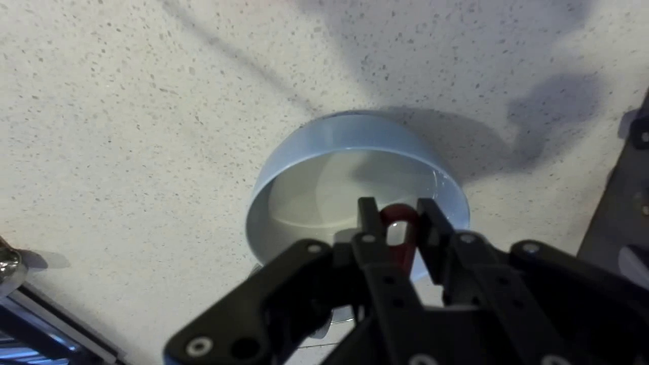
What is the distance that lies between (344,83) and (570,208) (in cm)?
27.1

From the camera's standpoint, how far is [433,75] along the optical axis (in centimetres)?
27.1

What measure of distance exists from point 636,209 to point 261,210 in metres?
0.317

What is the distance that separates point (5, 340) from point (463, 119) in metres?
0.603

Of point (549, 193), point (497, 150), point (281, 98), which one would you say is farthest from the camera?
point (549, 193)

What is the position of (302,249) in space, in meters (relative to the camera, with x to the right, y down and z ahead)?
(-0.008, 0.021, 0.118)

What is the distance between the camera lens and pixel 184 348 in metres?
0.080

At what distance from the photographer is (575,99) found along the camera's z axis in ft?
0.944

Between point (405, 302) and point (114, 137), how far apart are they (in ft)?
0.962

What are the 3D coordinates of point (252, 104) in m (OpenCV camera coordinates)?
(-0.057, -0.061, 0.284)

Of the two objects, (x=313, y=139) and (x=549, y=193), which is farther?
(x=549, y=193)

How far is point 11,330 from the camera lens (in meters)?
0.446

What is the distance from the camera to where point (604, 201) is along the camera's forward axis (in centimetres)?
36.0

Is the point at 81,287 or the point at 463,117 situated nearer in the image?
the point at 463,117

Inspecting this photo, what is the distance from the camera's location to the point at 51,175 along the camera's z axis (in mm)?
328

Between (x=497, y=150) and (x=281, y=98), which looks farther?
(x=497, y=150)

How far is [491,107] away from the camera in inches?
11.46

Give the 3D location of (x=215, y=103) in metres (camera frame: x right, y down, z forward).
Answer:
(-0.085, -0.062, 0.283)

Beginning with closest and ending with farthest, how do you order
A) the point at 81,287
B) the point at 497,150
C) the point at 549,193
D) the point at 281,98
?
1. the point at 281,98
2. the point at 497,150
3. the point at 549,193
4. the point at 81,287

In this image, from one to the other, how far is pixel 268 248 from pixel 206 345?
245 mm

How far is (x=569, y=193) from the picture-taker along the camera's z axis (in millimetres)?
359

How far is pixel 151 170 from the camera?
0.327 metres

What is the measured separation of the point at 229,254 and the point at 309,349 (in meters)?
0.241
